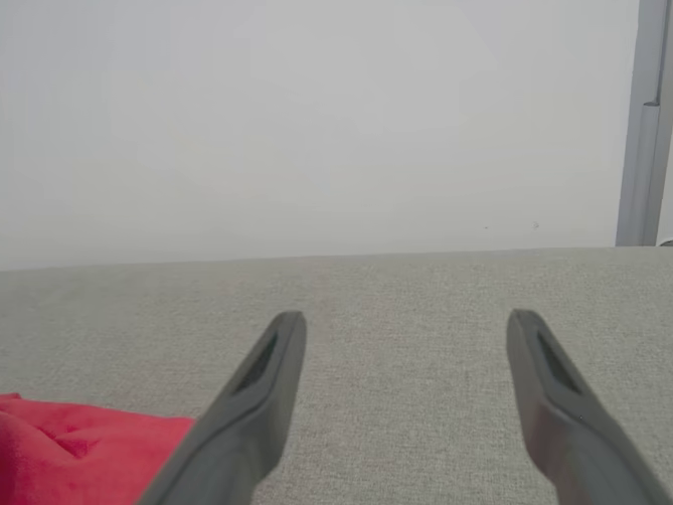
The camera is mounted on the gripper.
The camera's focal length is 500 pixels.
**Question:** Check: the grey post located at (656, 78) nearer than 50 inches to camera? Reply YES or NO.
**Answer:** YES

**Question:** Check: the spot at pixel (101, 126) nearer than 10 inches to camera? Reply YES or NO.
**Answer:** NO

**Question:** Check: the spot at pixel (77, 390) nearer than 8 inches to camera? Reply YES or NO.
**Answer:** NO

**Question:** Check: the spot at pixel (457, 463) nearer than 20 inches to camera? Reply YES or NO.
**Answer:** YES

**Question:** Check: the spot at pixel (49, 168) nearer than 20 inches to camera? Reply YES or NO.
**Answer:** NO

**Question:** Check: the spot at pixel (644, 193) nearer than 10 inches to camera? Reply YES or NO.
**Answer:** NO

